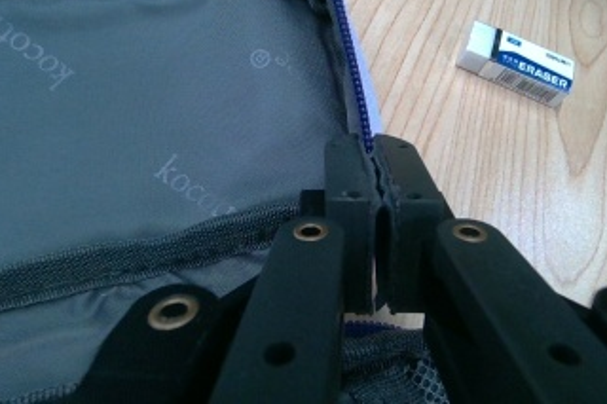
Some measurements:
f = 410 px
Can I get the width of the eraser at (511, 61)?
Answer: 1.9 cm
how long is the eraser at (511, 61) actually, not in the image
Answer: 4.3 cm
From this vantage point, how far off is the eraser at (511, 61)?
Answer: 15.5 cm
